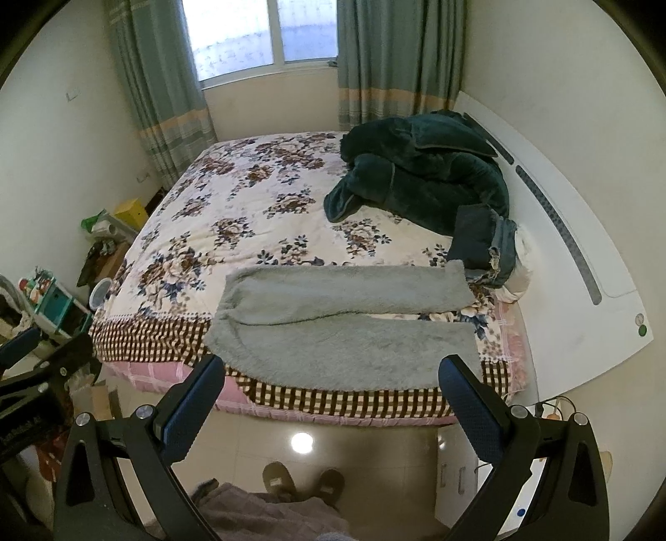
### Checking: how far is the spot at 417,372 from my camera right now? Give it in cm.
about 64.6 cm

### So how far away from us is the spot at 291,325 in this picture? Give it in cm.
about 78.0 cm

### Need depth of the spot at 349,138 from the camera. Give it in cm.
about 100.1 cm

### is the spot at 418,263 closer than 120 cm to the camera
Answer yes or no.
yes

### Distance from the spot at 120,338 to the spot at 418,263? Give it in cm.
about 120.9 cm

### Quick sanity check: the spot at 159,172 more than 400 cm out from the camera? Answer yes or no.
no

